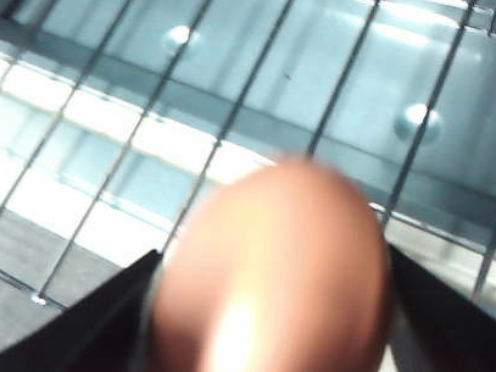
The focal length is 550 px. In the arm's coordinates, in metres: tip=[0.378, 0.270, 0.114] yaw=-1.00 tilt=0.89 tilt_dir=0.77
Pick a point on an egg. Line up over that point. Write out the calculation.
Egg: pixel (272, 301)
Where the gripper would land: (273, 264)
Gap right in the picture ~ 0.007 m
Gap up in the picture ~ -0.014 m
Picture right, in the arm's axes = (cos(yaw), sin(yaw)) = (cos(-1.00), sin(-1.00)) = (0.540, -0.841)
Picture up, in the arm's axes = (-sin(yaw), cos(yaw)) = (0.841, 0.540)
Move = gap right * picture right + gap up * picture up = 0.007 * (0.540, -0.841) + (-0.014) * (0.841, 0.540) = (-0.008, -0.013) m
Target = tip + move = (0.378, 0.270) + (-0.008, -0.013) = (0.370, 0.257) m
Length of the move = sqrt((-0.008)**2 + (-0.013)**2) = 0.015 m
Already lined up (within 0.02 m)? 0.015 < 0.02, so yes
